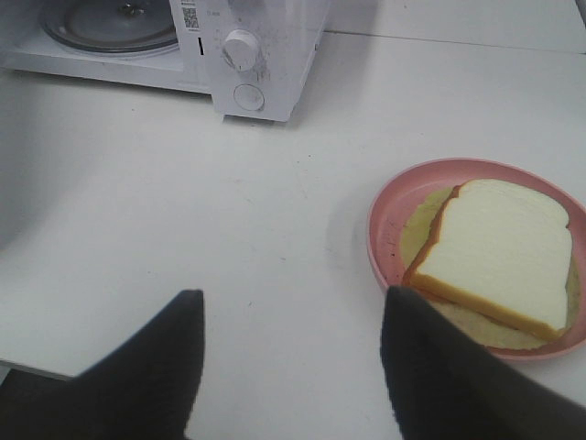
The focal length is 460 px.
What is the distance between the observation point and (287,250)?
43.6 cm

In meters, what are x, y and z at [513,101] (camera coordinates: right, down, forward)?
(0.279, -0.129, 0.585)

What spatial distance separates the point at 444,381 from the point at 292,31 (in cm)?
44.5

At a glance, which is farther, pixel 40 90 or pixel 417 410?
pixel 40 90

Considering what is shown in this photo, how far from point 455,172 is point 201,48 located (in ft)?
0.97

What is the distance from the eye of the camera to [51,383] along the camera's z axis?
37.1 centimetres

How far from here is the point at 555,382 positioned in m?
0.35

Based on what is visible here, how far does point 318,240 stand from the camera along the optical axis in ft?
1.45

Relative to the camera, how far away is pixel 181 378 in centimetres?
9.7

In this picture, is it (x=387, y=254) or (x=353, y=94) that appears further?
(x=353, y=94)

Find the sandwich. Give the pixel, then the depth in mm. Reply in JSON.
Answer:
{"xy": [499, 252], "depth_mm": 369}

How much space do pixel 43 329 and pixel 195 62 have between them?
303 mm

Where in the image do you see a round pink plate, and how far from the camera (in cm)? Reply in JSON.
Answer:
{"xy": [389, 206], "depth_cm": 45.1}

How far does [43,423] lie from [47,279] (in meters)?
0.41

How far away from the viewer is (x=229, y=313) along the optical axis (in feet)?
1.29

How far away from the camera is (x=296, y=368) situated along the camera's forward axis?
361mm

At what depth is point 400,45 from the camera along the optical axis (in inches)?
26.81

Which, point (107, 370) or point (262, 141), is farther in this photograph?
point (262, 141)

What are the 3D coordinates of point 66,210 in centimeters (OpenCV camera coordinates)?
(-23.3, 0.7, 47.4)
